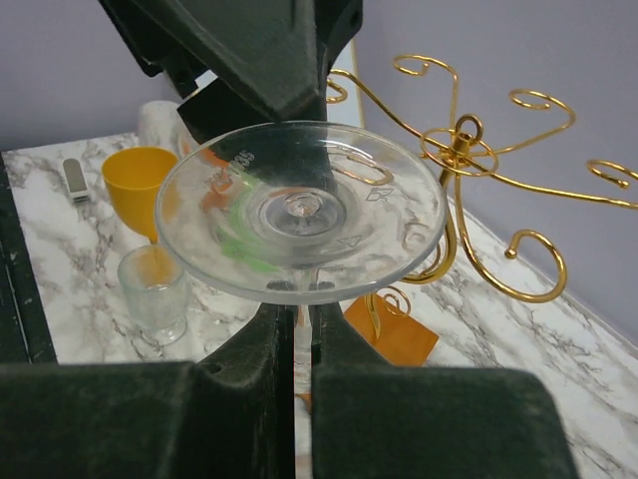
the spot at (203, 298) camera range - 52.9 cm
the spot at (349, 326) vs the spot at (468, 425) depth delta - 6.9 cm
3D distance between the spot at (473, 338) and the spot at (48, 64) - 82.5 cm
